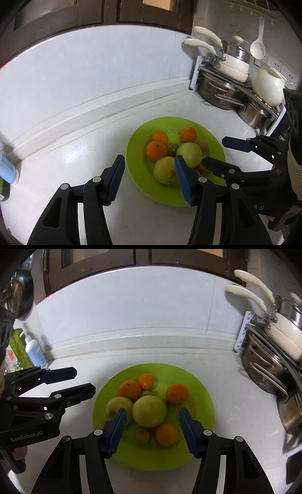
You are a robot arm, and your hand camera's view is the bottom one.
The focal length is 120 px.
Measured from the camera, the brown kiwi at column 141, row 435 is 0.156 m away.
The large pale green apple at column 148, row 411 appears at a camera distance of 0.153 m.
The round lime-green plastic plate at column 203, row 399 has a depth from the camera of 0.202 m.
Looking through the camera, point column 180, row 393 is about 0.190 m away.
